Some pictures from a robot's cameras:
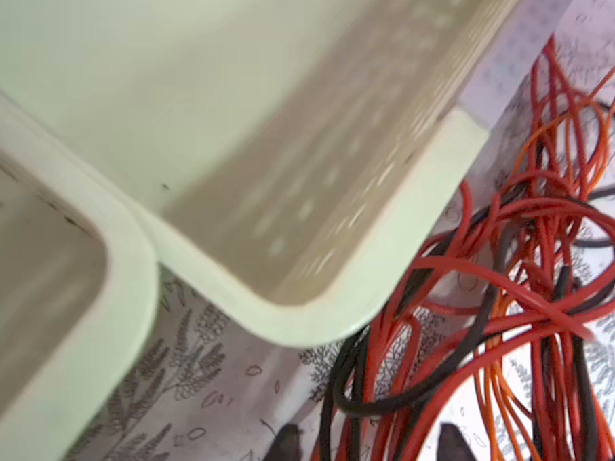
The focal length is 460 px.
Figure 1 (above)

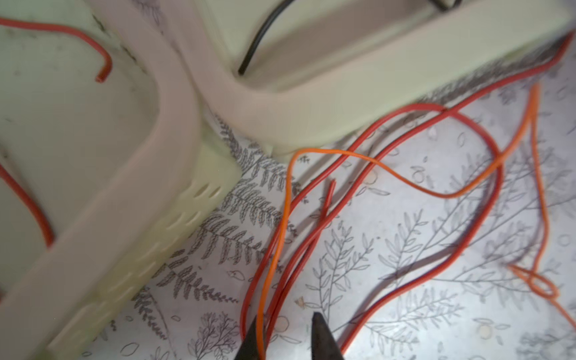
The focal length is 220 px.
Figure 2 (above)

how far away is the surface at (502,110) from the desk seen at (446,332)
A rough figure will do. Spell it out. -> One hundred sixteen millimetres
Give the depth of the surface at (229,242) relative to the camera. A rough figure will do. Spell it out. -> One hundred twenty-one millimetres
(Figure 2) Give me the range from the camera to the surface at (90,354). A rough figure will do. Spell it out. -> One hundred sixteen millimetres
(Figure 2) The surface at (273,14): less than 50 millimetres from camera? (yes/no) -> No
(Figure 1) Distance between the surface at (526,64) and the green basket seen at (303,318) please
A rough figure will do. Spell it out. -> Eighty-one millimetres
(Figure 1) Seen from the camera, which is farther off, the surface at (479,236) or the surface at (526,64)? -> The surface at (479,236)
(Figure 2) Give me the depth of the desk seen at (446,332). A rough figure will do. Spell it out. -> One hundred thirteen millimetres
